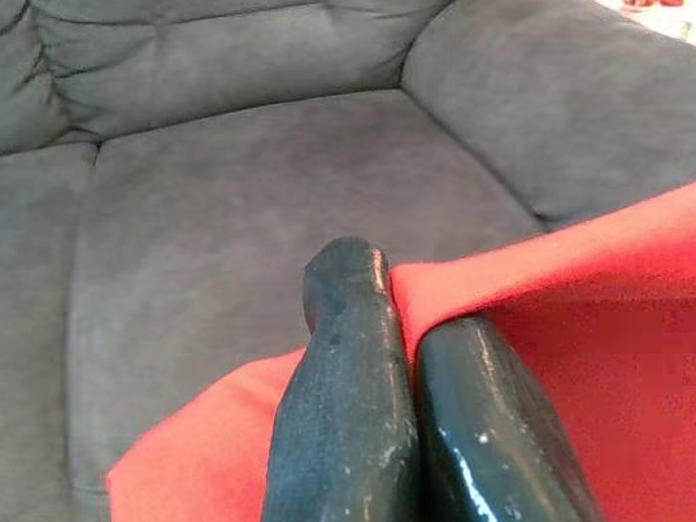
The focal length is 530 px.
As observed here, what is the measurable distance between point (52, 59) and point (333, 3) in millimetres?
374

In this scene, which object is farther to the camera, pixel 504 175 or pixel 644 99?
pixel 504 175

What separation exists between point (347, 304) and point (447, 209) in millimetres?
483

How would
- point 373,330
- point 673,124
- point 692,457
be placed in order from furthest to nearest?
point 673,124, point 692,457, point 373,330

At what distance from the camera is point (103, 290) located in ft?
1.614

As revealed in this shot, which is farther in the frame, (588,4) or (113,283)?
(588,4)

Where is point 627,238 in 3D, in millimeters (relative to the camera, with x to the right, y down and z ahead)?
(39, -3, 72)

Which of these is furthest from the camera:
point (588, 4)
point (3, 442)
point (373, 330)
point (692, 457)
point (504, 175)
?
point (588, 4)

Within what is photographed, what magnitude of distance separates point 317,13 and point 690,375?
71.5 centimetres

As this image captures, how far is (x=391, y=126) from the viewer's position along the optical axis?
0.665 metres

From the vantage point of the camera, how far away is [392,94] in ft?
2.466

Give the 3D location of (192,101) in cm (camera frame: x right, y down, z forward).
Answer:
(-20.9, -21.5, 71.2)

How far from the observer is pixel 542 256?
0.072m

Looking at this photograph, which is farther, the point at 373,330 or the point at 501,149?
the point at 501,149

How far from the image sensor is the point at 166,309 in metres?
0.468

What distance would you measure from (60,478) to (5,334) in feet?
0.454

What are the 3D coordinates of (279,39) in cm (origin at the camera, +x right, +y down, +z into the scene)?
(-9.2, -29.8, 70.7)

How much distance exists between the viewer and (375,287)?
0.074 m

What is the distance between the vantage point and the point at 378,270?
0.079 m

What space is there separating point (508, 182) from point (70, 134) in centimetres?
58.0

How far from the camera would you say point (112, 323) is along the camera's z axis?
18.39 inches

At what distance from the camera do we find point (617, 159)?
47.9 centimetres

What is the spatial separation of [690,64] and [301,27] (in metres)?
0.464
